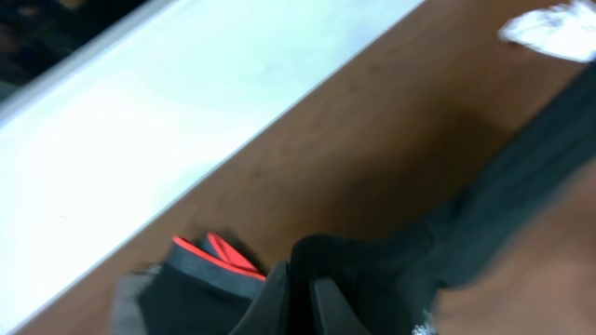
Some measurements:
[request] Which of the surface at (x=89, y=87) and the surface at (x=99, y=314) is at the front, depth-wise?
[reply] the surface at (x=89, y=87)
[request] Depth ordering question: the surface at (x=568, y=272) in front of the surface at (x=28, y=294) relative to the camera?
[reply] yep
[request] How far away does the surface at (x=280, y=38) sit from the point where this was shot (cm)?
[reply] 68.3 cm
[request] So is the surface at (x=242, y=296) further from the camera than 110 cm, would you say?
[reply] nope
[request] Compute the depth of the surface at (x=94, y=83) in camera coordinates. Give it in cm.
[reply] 52.2 cm
